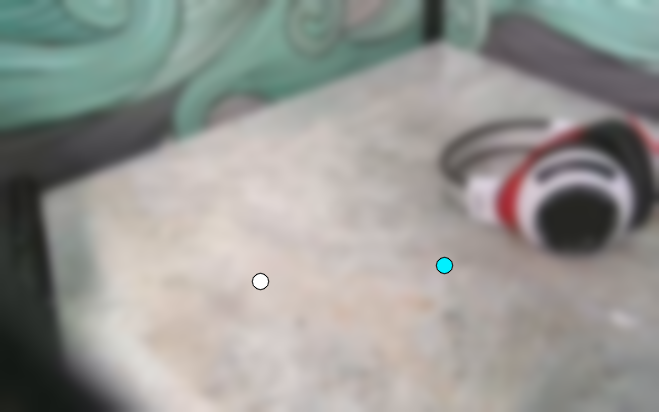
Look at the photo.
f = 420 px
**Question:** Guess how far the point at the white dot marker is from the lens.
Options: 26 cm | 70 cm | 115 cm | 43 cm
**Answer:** 43 cm

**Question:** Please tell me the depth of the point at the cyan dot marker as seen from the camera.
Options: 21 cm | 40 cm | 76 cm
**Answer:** 40 cm

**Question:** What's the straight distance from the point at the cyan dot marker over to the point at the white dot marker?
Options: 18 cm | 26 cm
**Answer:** 18 cm

